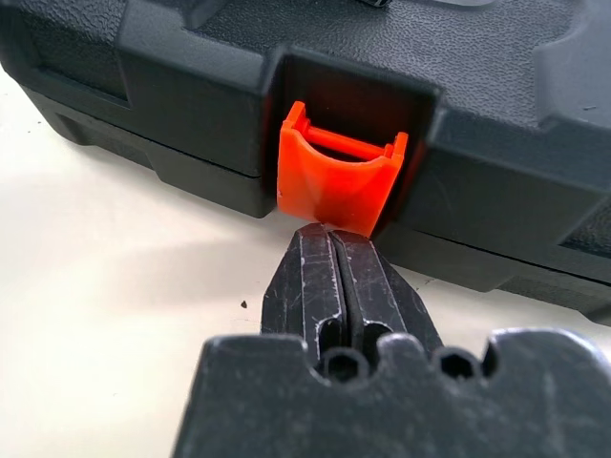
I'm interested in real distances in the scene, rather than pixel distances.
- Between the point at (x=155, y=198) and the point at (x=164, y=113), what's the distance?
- 4.7 cm
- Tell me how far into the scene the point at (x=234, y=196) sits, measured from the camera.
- 11.3 cm
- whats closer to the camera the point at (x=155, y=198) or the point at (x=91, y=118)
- the point at (x=91, y=118)
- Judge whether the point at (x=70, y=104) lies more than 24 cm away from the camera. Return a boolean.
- false
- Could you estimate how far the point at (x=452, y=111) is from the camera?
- 7.0 cm
